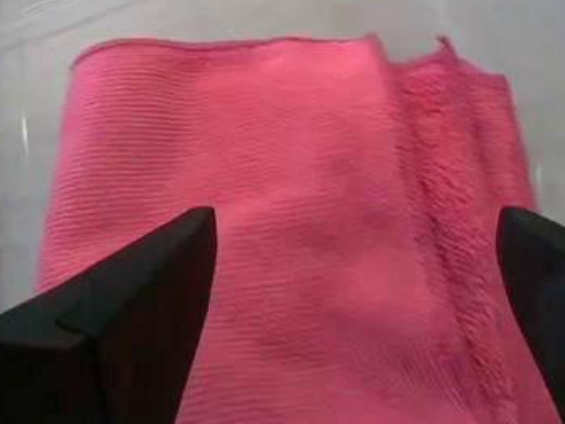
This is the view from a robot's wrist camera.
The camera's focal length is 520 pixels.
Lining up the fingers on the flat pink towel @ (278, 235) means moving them 22 millimeters to the left and 27 millimeters down.
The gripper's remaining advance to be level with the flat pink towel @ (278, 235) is 47 millimeters.
